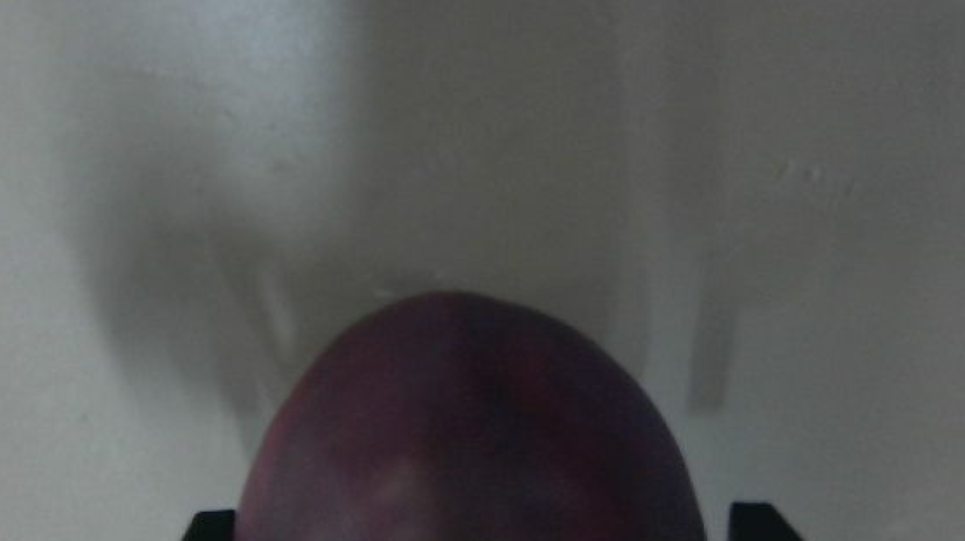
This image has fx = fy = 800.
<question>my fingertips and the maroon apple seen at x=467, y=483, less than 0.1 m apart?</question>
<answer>Yes.</answer>
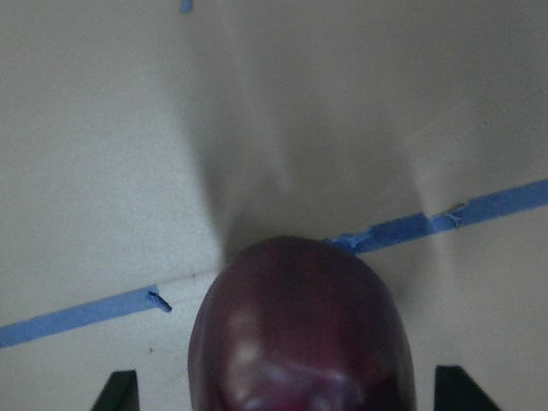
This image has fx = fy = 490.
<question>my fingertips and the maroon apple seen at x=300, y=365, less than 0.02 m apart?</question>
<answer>No.</answer>
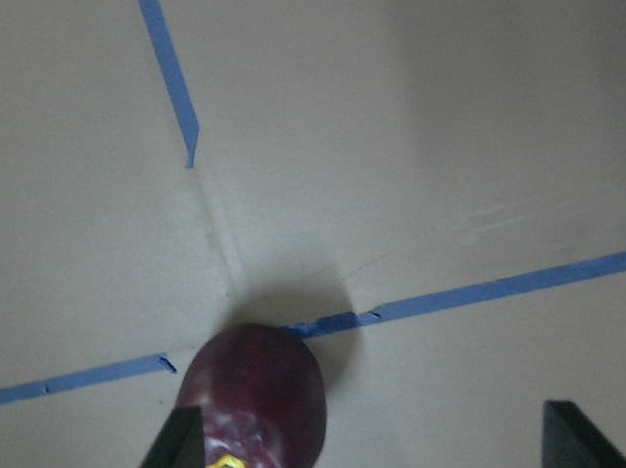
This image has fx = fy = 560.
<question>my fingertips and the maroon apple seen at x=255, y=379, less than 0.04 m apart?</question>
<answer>No.</answer>
